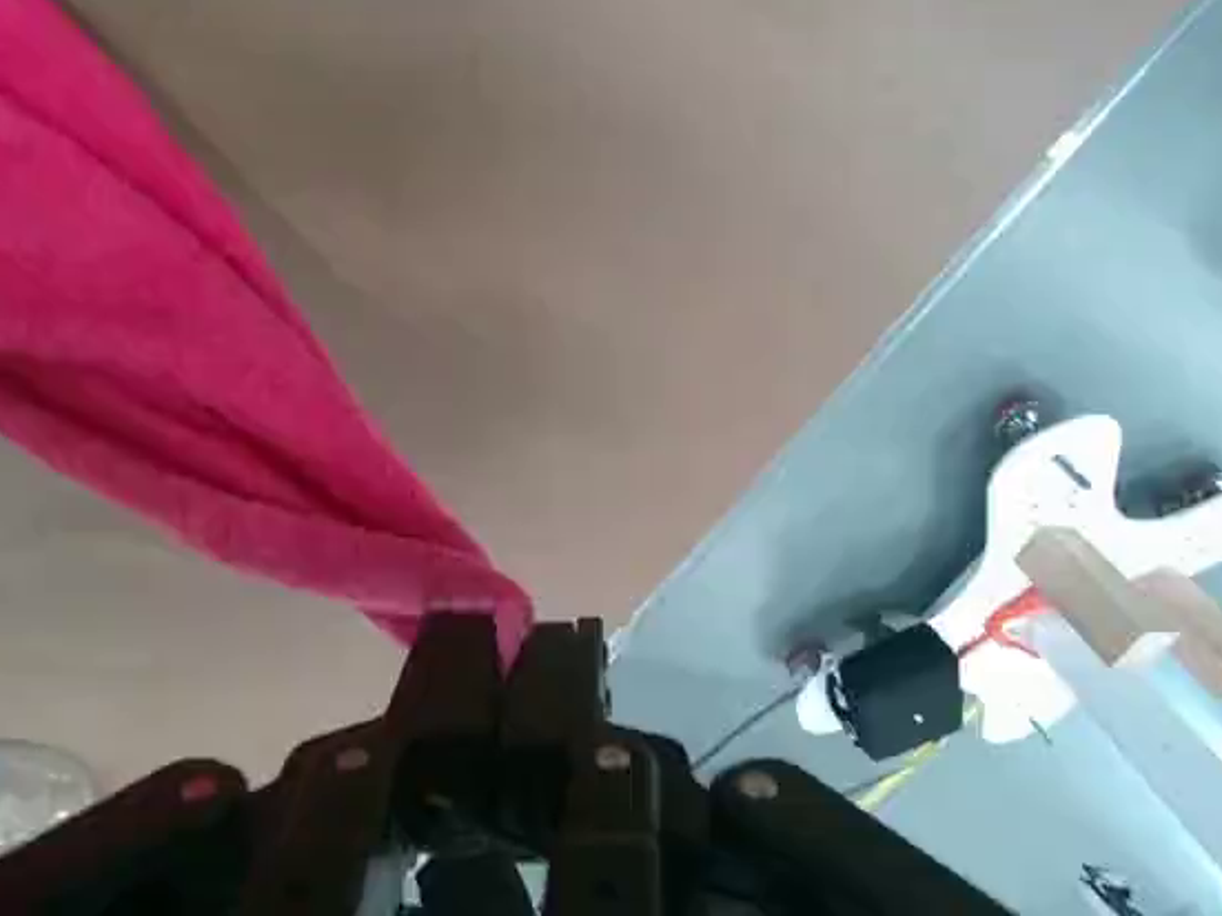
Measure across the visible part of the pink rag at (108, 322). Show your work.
Physical size ≈ 7.7 cm
Opposite edges: (1, 430), (227, 205)
Size in pixels = √((227 − 1)² + (430 − 205)²) = 319 px
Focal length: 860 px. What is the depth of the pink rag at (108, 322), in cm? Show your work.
Distance from the camera = focal length × physical size / size in pixels = 860 × 7.7 / 319 = 20.8 cm
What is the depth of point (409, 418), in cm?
26.5
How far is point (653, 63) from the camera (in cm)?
22.0
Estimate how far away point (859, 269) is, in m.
0.28
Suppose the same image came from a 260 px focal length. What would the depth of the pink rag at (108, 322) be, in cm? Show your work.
Distance from the camera = focal length × physical size / size in pixels = 260 × 7.7 / 319 = 6.3 cm
